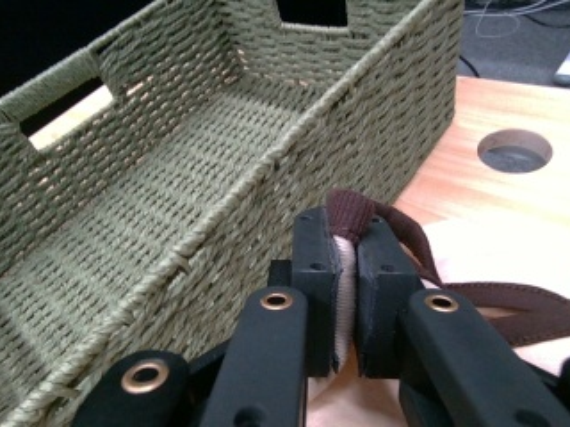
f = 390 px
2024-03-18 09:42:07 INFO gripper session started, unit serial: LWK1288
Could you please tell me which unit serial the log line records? The unit serial recorded is LWK1288.
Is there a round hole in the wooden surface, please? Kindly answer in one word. Yes
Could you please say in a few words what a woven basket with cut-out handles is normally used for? Storing and carrying things
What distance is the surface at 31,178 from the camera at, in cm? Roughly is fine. 32 cm
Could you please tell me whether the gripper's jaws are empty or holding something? Holding something
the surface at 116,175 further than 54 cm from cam No
